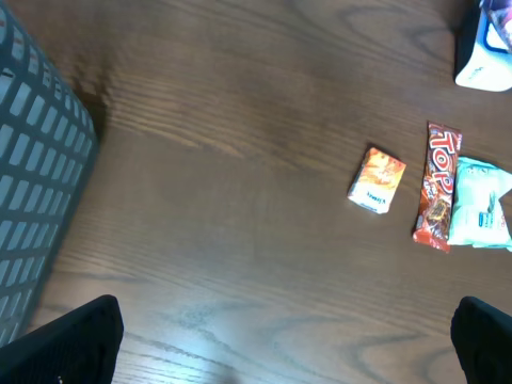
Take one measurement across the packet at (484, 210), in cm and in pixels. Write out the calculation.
Actual size ≈ 11.3 cm
Opposite edges: (481, 247), (490, 164)
Apparent size = sqrt((490 - 481)^2 + (247 - 164)^2) = 83 px
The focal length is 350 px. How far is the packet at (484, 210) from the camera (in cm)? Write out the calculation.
Distance = focal length * actual size / apparent size = 350 * 11.3 / 83 = 47.7 cm
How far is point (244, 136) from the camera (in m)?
0.478
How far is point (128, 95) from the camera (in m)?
0.472
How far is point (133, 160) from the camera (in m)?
0.458
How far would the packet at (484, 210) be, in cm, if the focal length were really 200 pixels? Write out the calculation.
Distance = focal length * actual size / apparent size = 200 * 11.3 / 83 = 27.2 cm
